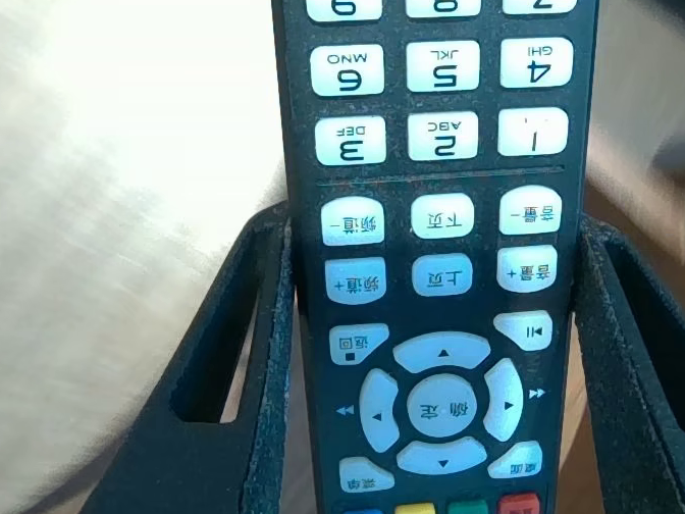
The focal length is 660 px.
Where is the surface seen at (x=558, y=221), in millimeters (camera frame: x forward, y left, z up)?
(97, -32, 5)

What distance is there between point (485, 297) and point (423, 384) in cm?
1.7

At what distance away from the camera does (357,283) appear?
0.099 meters

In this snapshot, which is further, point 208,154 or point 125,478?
point 208,154

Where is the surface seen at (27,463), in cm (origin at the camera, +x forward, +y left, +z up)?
(19.5, 9.0, -5.9)

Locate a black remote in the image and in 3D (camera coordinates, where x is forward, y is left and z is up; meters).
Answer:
(442, 78), at (0.089, -0.014, 0.024)

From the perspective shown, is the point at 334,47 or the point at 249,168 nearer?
the point at 334,47

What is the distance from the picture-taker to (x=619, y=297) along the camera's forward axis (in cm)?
8.6

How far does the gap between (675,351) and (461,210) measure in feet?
0.112

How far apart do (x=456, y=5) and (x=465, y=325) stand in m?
0.047

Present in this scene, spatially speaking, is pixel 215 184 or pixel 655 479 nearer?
pixel 655 479

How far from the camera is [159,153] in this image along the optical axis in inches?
7.68

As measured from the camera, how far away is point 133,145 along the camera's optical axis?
195mm

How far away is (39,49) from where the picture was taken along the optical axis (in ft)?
0.629

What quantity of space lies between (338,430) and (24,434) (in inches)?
5.03

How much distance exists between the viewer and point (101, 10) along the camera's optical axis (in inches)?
7.58

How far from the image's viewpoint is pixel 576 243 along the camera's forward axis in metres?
0.098

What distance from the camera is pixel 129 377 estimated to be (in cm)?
19.7
